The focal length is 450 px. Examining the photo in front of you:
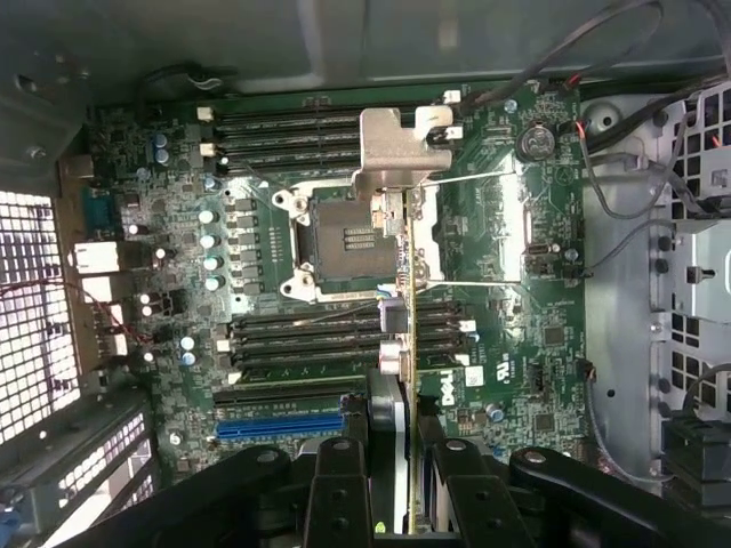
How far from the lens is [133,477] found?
10.29 inches

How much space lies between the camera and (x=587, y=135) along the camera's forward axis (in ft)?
0.959

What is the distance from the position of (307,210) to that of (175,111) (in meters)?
0.100

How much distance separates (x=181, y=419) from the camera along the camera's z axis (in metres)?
0.291

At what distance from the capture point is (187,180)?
27.5 centimetres

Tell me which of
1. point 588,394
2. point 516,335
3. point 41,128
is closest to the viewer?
point 41,128

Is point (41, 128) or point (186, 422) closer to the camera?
point (41, 128)

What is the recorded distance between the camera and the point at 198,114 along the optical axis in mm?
271

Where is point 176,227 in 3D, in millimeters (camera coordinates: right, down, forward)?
(-116, -32, 278)

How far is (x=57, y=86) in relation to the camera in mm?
206

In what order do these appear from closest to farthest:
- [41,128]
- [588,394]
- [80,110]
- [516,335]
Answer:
[41,128]
[80,110]
[588,394]
[516,335]

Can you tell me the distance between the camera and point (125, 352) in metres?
0.271

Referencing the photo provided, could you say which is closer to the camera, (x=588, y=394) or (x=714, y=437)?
(x=714, y=437)

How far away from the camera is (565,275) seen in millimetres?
285

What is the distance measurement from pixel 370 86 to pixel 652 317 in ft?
0.805

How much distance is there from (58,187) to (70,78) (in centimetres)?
6.2

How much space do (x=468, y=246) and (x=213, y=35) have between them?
181 mm

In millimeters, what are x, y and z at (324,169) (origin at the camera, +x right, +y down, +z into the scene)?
(-24, -68, 276)

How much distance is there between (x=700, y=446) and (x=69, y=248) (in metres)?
0.352

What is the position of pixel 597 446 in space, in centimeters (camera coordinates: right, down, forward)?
(15.6, 11.2, 29.7)

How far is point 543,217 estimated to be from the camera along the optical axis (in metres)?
0.283

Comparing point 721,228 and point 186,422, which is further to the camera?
point 186,422

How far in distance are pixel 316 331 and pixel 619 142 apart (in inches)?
9.30
